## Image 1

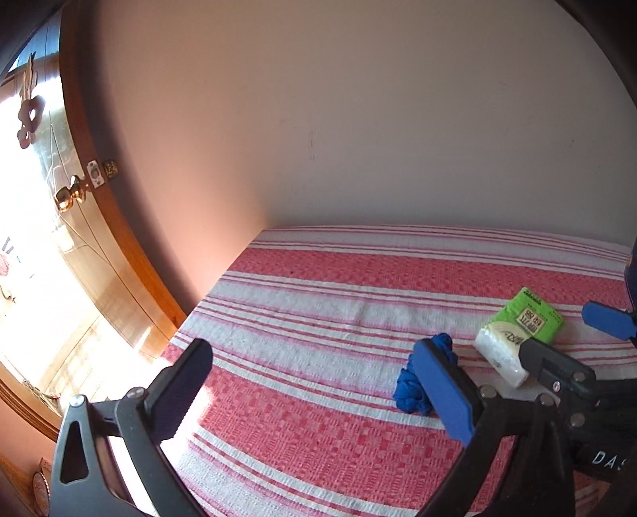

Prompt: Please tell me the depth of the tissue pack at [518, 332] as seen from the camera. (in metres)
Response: 0.113 m

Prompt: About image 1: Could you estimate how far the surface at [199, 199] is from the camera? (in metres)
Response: 0.412 m

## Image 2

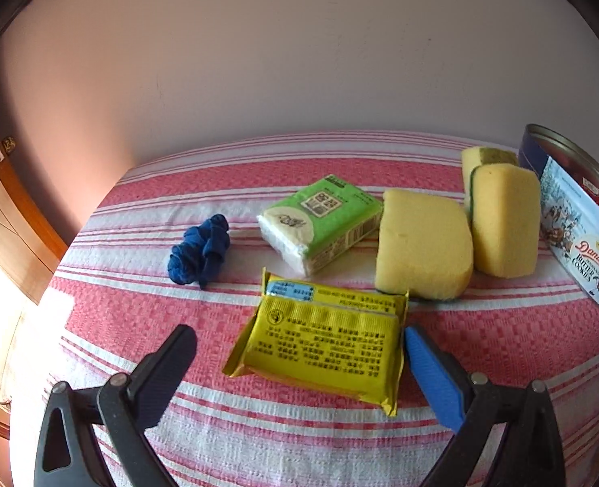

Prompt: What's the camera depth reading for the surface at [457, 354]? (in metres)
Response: 0.103 m

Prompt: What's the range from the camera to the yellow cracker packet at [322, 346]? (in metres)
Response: 0.102 m

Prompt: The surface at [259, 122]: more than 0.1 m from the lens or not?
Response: Yes

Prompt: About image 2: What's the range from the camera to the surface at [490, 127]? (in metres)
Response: 0.256 m

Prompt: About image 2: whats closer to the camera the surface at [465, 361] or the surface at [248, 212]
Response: The surface at [465, 361]

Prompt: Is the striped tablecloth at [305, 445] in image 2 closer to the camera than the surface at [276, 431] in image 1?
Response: Yes

